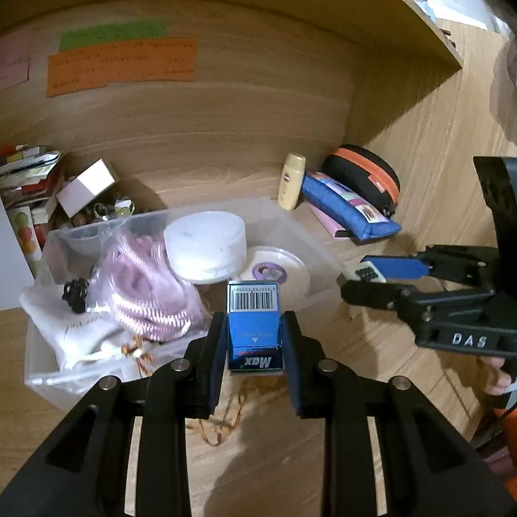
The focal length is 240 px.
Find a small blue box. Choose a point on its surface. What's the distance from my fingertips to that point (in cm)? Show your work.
Where the fingertips would meet: pixel (255, 321), depth ~ 13.1 cm
Small blue box: pixel (254, 318), depth ~ 11.1 cm
Ahead = object depth - fingertip depth = 11.1 - 13.1 = -2.0 cm
Right of the fingertips ~ 0.0 cm
Down from the fingertips ~ -0.7 cm
Total distance = sqrt(ahead**2 + right**2 + down**2) = sqrt((-2.0)**2 + 0.0**2 + (-0.7)**2) = 2.1 cm
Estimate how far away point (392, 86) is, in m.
0.300
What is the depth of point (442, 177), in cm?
28.6
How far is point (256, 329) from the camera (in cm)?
11.0
